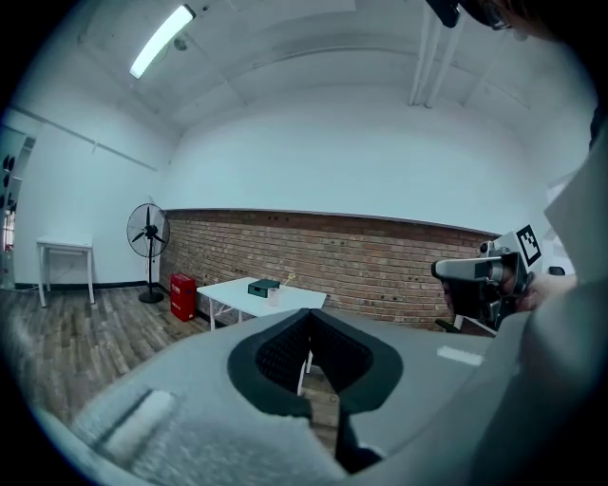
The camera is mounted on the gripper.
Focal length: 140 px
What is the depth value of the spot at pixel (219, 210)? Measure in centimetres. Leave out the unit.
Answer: 158
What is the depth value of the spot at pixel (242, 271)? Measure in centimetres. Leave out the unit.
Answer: 141
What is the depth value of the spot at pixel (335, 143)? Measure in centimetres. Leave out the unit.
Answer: 113
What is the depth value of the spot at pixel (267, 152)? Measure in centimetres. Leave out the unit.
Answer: 131
